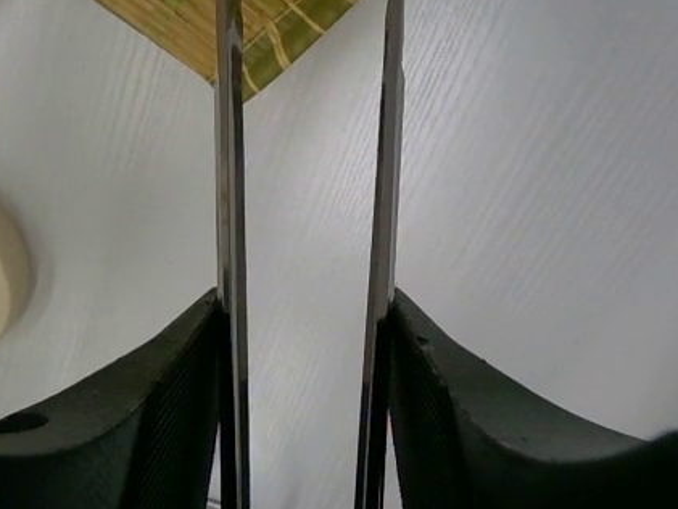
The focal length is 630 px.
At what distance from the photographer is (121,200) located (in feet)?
0.99

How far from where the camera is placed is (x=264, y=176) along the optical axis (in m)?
0.29

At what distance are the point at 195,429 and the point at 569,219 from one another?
0.792ft

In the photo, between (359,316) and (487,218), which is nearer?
(487,218)

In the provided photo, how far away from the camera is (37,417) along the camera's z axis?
0.241 ft

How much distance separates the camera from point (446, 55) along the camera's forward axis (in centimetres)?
26.1

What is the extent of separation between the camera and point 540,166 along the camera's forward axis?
11.25 inches

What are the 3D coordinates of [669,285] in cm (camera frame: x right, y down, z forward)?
(16.3, 1.5, 31.6)

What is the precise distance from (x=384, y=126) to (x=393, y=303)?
16.1 cm

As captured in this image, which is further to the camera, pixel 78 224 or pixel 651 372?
pixel 651 372

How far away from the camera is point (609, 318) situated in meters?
0.33

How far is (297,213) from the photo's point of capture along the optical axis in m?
0.30

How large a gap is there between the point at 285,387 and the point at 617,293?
0.595 feet

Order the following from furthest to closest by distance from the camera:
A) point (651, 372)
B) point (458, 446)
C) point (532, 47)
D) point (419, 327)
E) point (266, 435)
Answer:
point (266, 435)
point (651, 372)
point (532, 47)
point (419, 327)
point (458, 446)

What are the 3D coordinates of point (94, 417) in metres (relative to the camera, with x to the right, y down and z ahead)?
(-0.028, 0.019, 0.074)

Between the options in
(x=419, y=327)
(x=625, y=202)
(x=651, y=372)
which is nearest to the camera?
(x=419, y=327)

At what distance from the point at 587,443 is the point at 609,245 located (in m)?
0.29

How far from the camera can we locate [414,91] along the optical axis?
269 mm

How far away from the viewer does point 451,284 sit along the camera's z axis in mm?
319

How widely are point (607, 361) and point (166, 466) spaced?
0.31 m

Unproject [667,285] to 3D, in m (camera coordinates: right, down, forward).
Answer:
(0.162, 0.015, 0.316)

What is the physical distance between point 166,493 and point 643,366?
1.046 feet

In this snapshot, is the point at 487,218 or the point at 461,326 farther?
the point at 461,326
